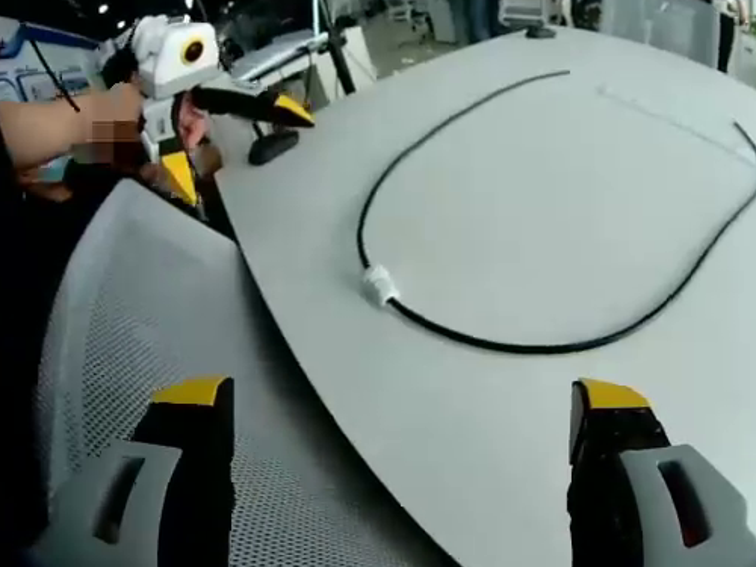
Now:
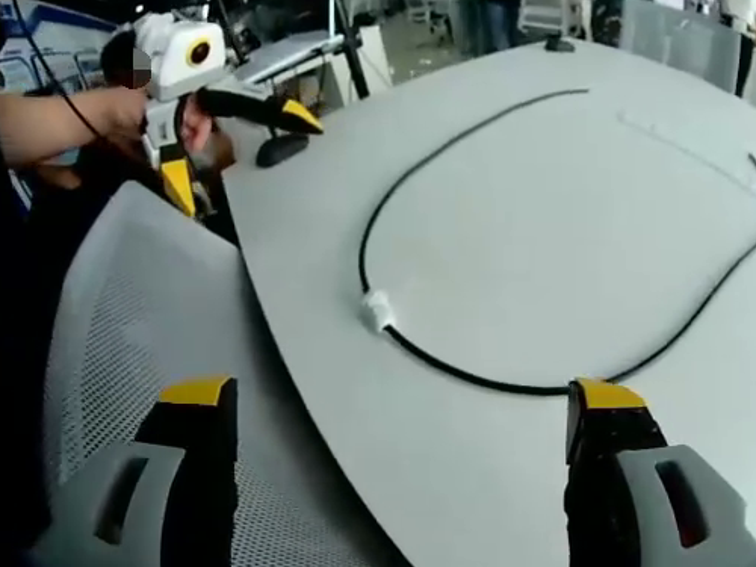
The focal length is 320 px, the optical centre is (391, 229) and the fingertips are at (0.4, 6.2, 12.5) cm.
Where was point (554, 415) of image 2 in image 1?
[557, 373]
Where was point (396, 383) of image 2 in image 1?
[400, 353]
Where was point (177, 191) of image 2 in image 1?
[178, 181]
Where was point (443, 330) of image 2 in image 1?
[444, 298]
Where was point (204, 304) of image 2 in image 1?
[205, 301]
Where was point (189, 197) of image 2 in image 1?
[190, 185]
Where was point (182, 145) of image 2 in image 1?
[179, 140]
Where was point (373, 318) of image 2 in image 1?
[376, 292]
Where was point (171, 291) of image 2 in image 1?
[172, 284]
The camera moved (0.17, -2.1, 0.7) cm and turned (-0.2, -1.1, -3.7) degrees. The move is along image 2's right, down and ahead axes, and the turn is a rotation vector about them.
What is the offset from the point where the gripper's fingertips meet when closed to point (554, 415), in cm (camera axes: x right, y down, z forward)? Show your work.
Same point in image 1: (557, 373)
Lens distortion: too large to triangulate
Depth by eye ≈ 16.3 cm
Right of the camera ≈ 10.6 cm
Down from the camera ≈ 12.1 cm
From the fingertips = (right, down, depth) − fingertips = (10.6, 12.1, 16.3) − (0.4, 6.2, 12.5) = (10.2, 5.9, 3.8) cm
Between the fingers? no
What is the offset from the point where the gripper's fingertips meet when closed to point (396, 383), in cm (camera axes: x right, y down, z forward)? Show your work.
Same point in image 1: (400, 353)
Lens distortion: too large to triangulate
Depth by eye ≈ 20.9 cm
Right of the camera ≈ 0.4 cm
Down from the camera ≈ 11.0 cm
From the fingertips = (right, down, depth) − fingertips = (0.4, 11.0, 20.9) − (0.4, 6.2, 12.5) = (0.0, 4.8, 8.4) cm
Between the fingers? no
